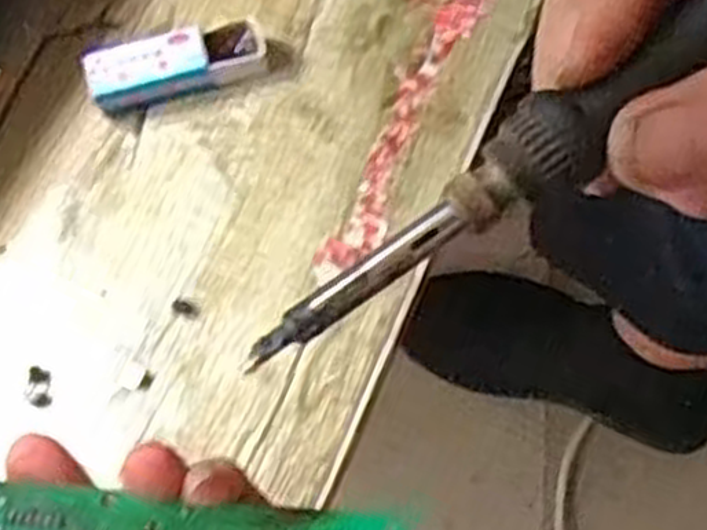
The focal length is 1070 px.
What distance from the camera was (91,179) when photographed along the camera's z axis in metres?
0.437

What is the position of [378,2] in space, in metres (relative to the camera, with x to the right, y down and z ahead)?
(0.011, -0.112, 0.453)

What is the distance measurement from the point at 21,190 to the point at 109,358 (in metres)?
0.085

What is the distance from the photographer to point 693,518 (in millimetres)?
828

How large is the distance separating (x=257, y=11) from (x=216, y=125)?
5.7 centimetres

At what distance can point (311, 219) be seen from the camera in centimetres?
42.2

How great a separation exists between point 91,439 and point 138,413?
20 millimetres

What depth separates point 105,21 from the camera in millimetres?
461

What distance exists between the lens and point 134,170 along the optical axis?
0.437 m

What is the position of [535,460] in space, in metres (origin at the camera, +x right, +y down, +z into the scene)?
(0.143, 0.153, 0.841)

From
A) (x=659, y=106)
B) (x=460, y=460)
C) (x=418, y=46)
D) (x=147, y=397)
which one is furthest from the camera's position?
(x=460, y=460)

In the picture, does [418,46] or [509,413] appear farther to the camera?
[509,413]

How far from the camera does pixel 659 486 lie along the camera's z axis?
2.738 feet

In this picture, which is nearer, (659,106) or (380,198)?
(659,106)

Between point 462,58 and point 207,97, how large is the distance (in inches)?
4.23

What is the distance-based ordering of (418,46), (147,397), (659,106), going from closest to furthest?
(659,106) < (147,397) < (418,46)

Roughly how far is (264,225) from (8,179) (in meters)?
0.111

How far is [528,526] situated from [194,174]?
50.4 centimetres

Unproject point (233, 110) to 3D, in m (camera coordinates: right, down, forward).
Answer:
(-0.050, -0.064, 0.440)

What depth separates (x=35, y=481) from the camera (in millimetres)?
306

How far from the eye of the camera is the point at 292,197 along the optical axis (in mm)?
426

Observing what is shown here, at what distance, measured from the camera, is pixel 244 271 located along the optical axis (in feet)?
1.373

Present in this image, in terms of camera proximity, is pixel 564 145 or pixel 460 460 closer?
pixel 564 145
